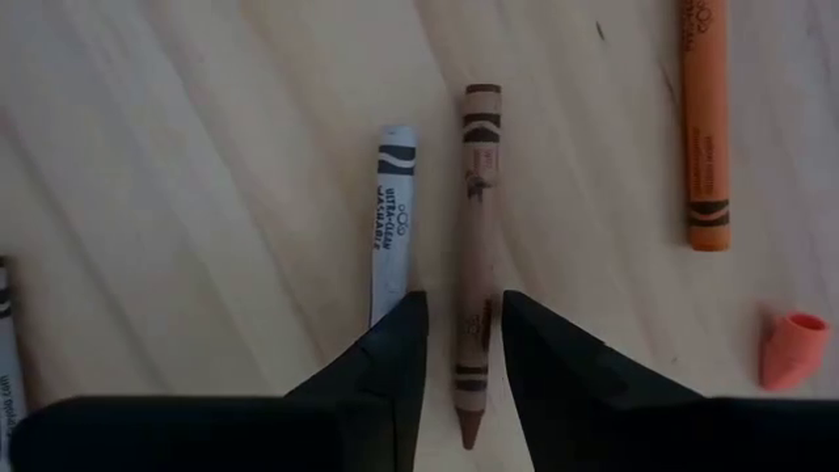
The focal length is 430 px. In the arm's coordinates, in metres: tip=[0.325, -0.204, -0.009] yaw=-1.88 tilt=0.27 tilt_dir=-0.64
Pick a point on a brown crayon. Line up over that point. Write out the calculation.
Brown crayon: pixel (479, 236)
Where the gripper would land: (464, 310)
Error right in the image ≈ 0.001 m
Error up in the image ≈ 0.020 m
Image right, in the arm's axes = (cos(yaw), sin(yaw)) = (cos(-1.88), sin(-1.88)) = (-0.304, -0.953)
Image up, in the arm's axes = (-sin(yaw), cos(yaw)) = (0.953, -0.304)
Move = error right · image right + error up · image up = 0.001 · (-0.304, -0.953) + 0.020 · (0.953, -0.304) = (0.019, -0.007) m
Target = tip + move = (0.325, -0.204) + (0.019, -0.007) = (0.344, -0.211) m
Distance to move = √(0.019² + (-0.007)²) = 0.02025 m
Lined up before the move (within 0.02 m)? 0.02025 ≥ 0.02, so no
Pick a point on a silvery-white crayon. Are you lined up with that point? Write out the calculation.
Silvery-white crayon: pixel (391, 216)
Where the gripper would land: (464, 310)
Error right in the image ≈ -0.018 m
Error up in the image ≈ 0.025 m
Image right, in the arm's axes = (cos(yaw), sin(yaw)) = (cos(-1.88), sin(-1.88)) = (-0.304, -0.953)
Image up, in the arm's axes = (-sin(yaw), cos(yaw)) = (0.953, -0.304)
Move = error right · image right + error up · image up = -0.018 · (-0.304, -0.953) + 0.025 · (0.953, -0.304) = (0.029, 0.010) m
Target = tip + move = (0.325, -0.204) + (0.029, 0.010) = (0.354, -0.194) m
Distance to move = √(0.029² + 0.010²) = 0.031 m
Lined up (within 0.02 m)? 0.031 ≥ 0.02, so no
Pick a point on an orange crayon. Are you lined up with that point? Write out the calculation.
Orange crayon: pixel (704, 125)
Where the gripper would land: (464, 310)
Error right in the image ≈ 0.054 m
Error up in the image ≈ 0.045 m
Image right, in the arm's axes = (cos(yaw), sin(yaw)) = (cos(-1.88), sin(-1.88)) = (-0.304, -0.953)
Image up, in the arm's axes = (-sin(yaw), cos(yaw)) = (0.953, -0.304)
Move = error right · image right + error up · image up = 0.054 · (-0.304, -0.953) + 0.045 · (0.953, -0.304) = (0.026, -0.065) m
Target = tip + move = (0.325, -0.204) + (0.026, -0.065) = (0.351, -0.269) m
Distance to move = √(0.026² + (-0.065)²) = 0.070 m
Lined up (within 0.02 m)? 0.070 ≥ 0.02, so no
